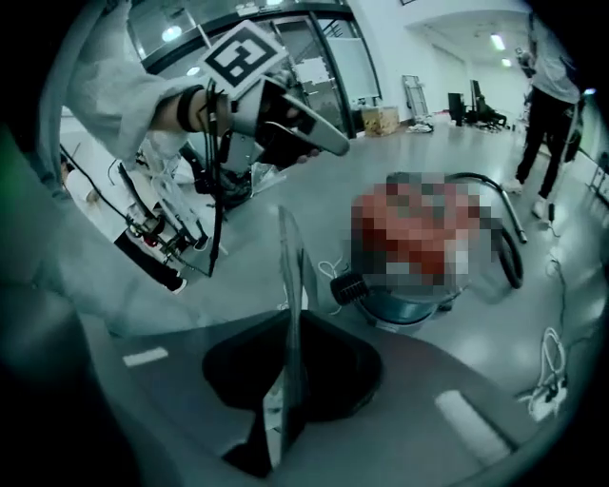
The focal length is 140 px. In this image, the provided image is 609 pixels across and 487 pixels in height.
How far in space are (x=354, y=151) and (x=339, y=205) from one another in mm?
1364

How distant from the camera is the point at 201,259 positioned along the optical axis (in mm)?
1261

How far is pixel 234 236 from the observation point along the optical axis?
4.360 feet

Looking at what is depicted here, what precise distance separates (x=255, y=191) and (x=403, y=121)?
3354mm

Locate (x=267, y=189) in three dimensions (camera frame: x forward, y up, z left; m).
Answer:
(1.908, 0.694, 0.476)

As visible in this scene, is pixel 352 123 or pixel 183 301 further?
pixel 352 123

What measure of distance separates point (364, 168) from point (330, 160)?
26.94 inches

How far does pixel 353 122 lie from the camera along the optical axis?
7.063 feet

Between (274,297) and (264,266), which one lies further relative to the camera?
(264,266)

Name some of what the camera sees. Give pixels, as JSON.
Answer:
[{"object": "thin strip", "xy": [286, 252]}]

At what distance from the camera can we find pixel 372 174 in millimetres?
1224

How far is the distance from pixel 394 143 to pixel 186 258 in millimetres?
3178

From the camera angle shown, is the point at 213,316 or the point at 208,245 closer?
the point at 213,316

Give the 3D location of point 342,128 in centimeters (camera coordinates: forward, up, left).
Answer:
(220.9, 204.2, -73.7)

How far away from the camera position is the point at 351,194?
113.1 cm

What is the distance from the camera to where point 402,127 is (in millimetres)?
2052

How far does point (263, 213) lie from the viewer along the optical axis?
144.7 centimetres

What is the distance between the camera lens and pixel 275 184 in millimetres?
1947
